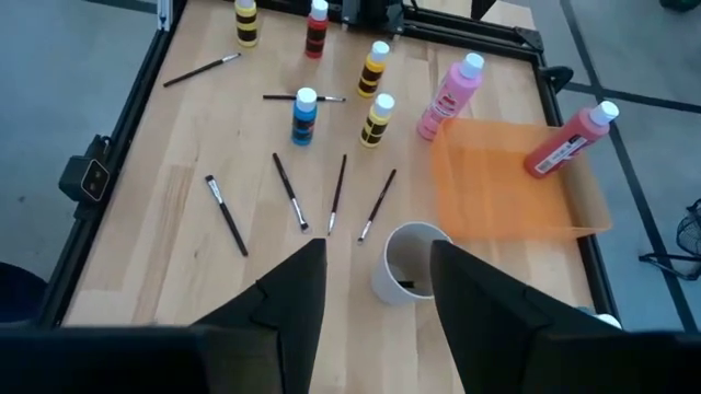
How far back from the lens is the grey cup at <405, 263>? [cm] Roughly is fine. 48 centimeters
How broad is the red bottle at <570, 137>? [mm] 49 millimeters
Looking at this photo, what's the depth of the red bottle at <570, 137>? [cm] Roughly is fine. 54 centimeters
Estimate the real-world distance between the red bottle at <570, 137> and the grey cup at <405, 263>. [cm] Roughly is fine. 32 centimeters
